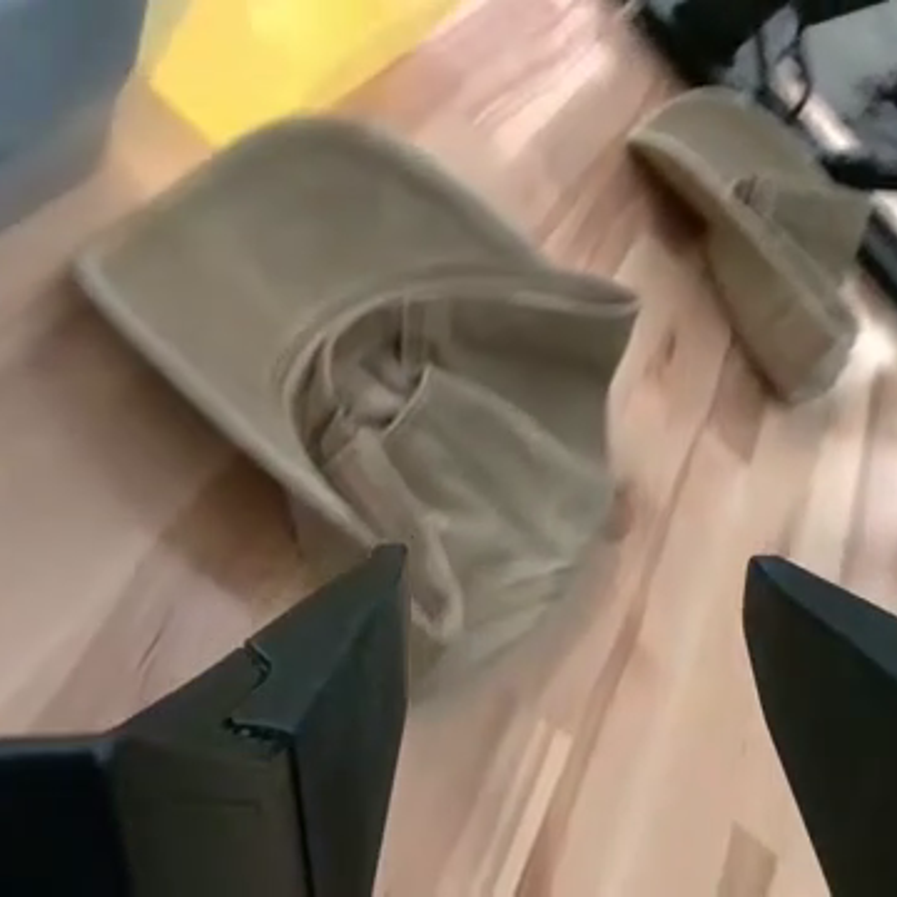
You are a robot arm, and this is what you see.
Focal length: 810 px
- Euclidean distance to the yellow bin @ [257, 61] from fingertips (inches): 12.5
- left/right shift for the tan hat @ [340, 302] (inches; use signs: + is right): -3.6
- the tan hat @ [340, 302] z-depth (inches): 13.2
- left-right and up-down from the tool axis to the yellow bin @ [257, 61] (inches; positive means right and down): -5.0, -3.8
